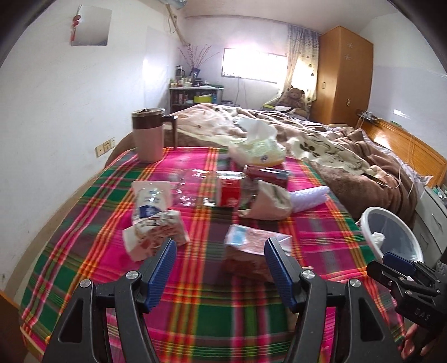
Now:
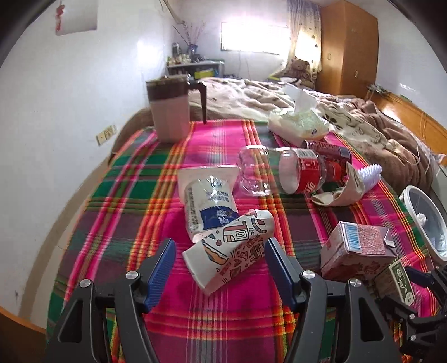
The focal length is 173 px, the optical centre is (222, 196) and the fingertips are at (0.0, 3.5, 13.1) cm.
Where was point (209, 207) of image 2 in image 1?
[143, 205]
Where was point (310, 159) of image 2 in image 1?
[233, 179]
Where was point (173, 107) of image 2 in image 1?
[150, 136]
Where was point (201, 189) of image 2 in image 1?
[143, 194]
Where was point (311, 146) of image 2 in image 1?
[246, 170]
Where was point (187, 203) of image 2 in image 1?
[135, 203]
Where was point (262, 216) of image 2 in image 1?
[172, 214]
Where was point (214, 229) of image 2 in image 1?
[143, 218]
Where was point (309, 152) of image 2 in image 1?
[234, 174]
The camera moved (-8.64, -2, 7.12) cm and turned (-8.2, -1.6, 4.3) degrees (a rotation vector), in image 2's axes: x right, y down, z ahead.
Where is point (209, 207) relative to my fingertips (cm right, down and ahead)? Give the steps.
In image 1: (143, 205)
Lens distortion: too large to triangulate
Estimated depth ≈ 14.5 cm
Right of the camera = (x − centre x) × depth ÷ focal length = (209 − 222) × 14.5 ÷ 173 = -1.1 cm
Down from the camera = (y − centre y) × depth ÷ focal length = (207 − 196) × 14.5 ÷ 173 = 0.9 cm
Offset = (right, down, depth) − fingertips = (-1.1, 0.9, 14.5) − (0.0, 3.5, 13.1) = (-1.1, -2.6, 1.4) cm
Between the fingers? no
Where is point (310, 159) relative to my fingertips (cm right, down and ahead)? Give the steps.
In image 1: (233, 179)
Lens distortion: too large to triangulate
Estimated depth ≈ 18.4 cm
Right of the camera ≈ 10.6 cm
Down from the camera ≈ -4.4 cm
Offset = (right, down, depth) − fingertips = (10.6, -4.4, 18.4) − (0.0, 3.5, 13.1) = (10.6, -7.9, 5.3) cm
Between the fingers? no
